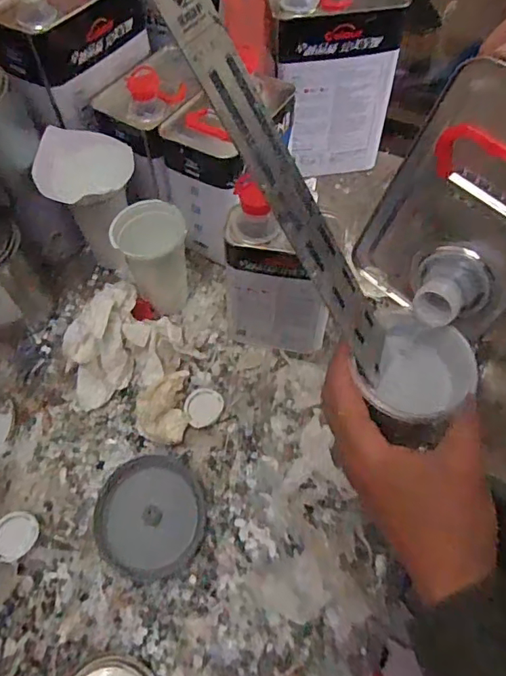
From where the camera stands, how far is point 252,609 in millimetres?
506

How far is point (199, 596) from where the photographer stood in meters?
0.510

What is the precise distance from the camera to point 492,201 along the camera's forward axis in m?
0.299

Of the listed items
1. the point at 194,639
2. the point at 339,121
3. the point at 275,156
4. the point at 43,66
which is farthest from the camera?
the point at 339,121

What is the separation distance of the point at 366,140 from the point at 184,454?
50.7cm

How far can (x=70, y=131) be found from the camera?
58.1cm

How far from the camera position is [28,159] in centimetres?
55.9

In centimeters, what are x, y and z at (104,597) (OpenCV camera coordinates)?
(-14.1, 23.0, 51.4)

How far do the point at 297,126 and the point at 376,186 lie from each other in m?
0.168

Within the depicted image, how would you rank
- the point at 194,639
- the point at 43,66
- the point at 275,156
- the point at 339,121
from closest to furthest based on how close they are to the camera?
the point at 275,156 < the point at 194,639 < the point at 43,66 < the point at 339,121

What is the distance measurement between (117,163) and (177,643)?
495 millimetres

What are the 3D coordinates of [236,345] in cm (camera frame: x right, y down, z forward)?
(-2.3, -0.1, 63.2)

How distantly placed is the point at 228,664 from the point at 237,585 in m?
0.057

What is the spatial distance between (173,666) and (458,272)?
1.335 feet

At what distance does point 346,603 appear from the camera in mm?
510

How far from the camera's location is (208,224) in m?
0.637

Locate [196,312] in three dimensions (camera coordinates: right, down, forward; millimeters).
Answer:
(-75, -43, 656)

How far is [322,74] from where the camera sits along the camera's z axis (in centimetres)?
62.0

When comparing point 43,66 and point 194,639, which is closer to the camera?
point 194,639

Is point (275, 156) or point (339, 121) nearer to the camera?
point (275, 156)

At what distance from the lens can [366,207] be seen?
2.483 ft

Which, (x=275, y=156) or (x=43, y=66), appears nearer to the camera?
(x=275, y=156)

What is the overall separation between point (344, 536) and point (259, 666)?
0.424 feet
